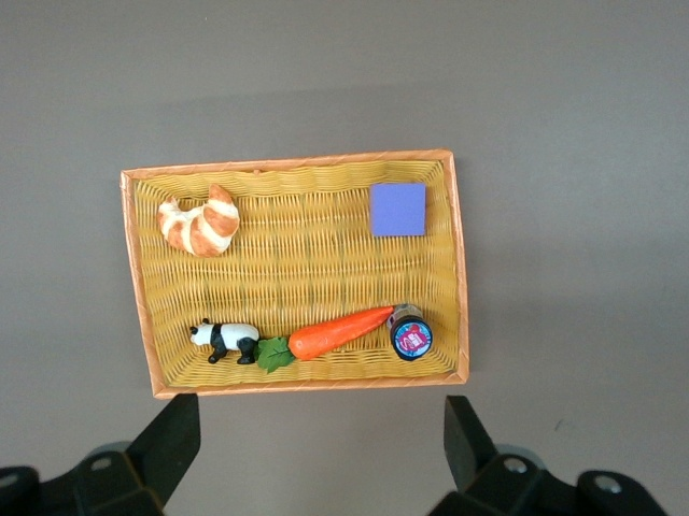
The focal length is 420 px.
The side offset from the fingertips to the basket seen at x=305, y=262 works out to 4.7 cm left.
Looking down the gripper's axis, the fingertips are behind the basket by 39.5 cm.
The up/down move of the end effector in its own frame that lines it up with the basket is 2.7 cm up.
